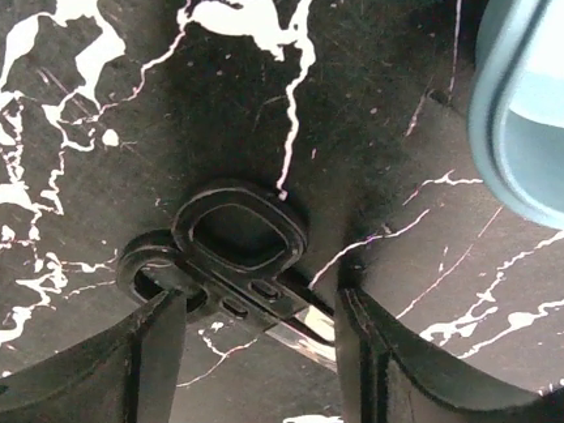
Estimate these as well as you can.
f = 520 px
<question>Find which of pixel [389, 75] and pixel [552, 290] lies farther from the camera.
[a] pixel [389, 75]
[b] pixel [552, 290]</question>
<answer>b</answer>
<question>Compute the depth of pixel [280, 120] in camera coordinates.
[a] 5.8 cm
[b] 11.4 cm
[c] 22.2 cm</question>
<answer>b</answer>
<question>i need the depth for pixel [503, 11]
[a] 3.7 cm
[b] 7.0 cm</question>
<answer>b</answer>
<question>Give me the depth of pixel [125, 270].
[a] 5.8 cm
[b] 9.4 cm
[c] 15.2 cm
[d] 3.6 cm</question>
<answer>c</answer>
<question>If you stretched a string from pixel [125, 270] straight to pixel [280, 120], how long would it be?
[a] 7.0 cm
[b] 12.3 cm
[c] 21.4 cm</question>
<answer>a</answer>
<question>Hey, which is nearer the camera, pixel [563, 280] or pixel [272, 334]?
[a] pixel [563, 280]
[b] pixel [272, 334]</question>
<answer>a</answer>
